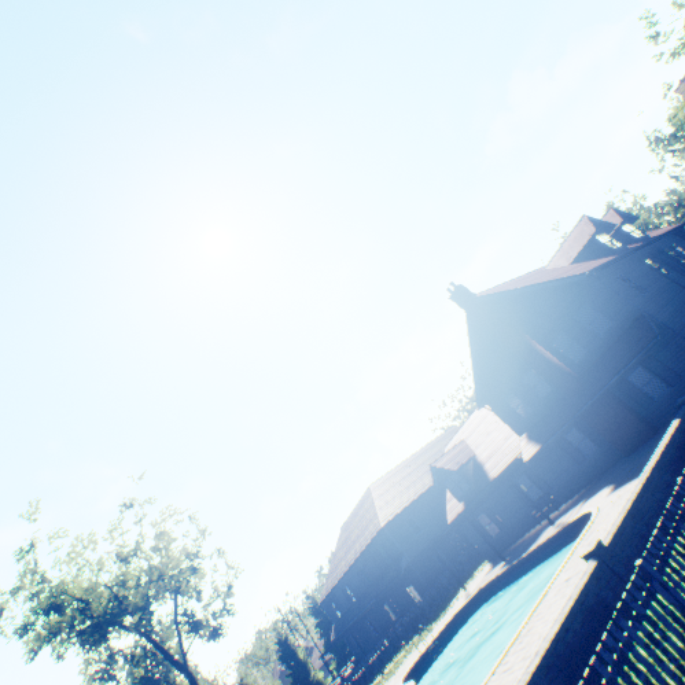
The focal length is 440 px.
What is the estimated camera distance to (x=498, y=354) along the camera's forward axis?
87.3ft

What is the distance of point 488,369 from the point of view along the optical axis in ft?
90.2

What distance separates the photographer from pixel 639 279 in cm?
2357

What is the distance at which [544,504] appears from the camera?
2756 centimetres

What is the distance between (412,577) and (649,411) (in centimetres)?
2561

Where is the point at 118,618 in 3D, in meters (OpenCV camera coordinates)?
(-15.68, 19.09, 32.11)

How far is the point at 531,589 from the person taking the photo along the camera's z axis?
2376 centimetres

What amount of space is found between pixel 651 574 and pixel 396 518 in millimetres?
36711

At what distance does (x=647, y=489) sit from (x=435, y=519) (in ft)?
106

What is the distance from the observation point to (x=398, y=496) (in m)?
44.2

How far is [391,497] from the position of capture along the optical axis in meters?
44.4

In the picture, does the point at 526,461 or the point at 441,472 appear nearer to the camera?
the point at 526,461

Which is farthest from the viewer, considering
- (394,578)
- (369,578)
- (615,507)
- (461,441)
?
(369,578)

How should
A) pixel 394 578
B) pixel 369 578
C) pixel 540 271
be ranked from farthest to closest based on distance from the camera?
pixel 369 578
pixel 394 578
pixel 540 271

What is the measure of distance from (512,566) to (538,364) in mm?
10607

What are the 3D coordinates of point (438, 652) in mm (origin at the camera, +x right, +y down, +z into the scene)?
(5036, 16145, 24707)

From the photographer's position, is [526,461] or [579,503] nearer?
[579,503]

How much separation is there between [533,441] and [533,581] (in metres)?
6.95

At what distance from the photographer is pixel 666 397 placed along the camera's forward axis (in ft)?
68.9

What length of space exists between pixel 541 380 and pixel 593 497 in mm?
7838

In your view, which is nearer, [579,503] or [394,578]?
[579,503]

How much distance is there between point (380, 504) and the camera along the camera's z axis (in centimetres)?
4367

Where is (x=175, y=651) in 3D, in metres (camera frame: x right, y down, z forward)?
(-13.88, 25.28, 38.31)
